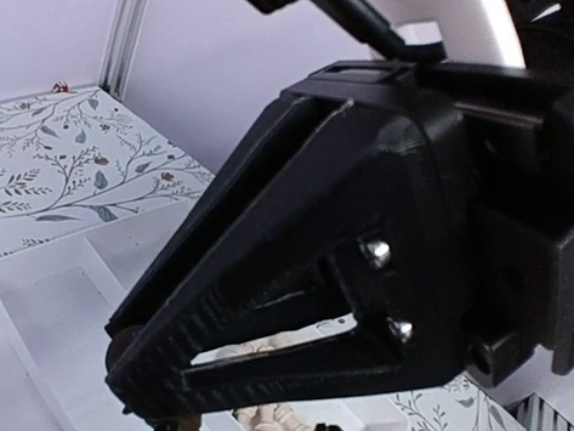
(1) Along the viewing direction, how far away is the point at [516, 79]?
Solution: 64mm.
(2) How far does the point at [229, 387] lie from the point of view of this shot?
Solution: 84mm.
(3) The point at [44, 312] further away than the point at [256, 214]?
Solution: Yes.
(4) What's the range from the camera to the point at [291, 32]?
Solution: 433mm.
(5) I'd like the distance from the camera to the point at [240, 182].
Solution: 95mm.
